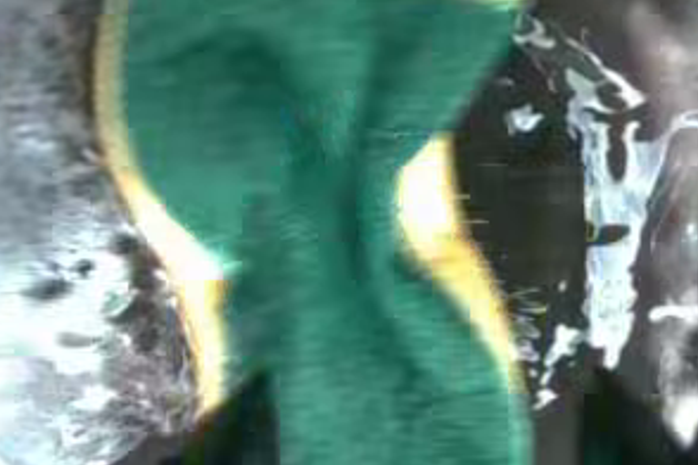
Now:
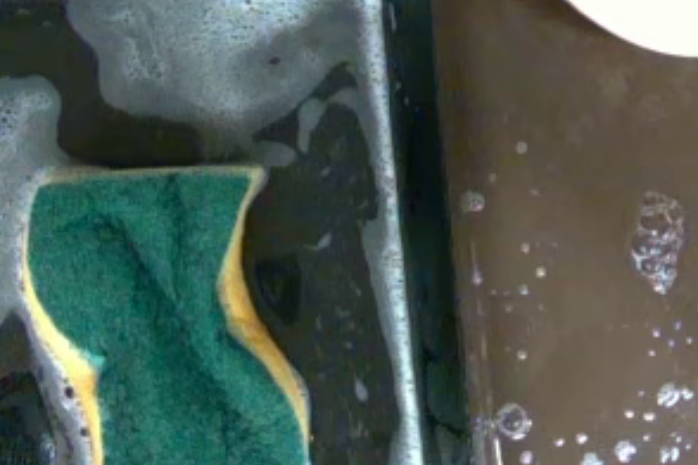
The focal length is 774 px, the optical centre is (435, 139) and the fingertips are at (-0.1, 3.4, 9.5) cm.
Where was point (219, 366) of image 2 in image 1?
[399, 301]
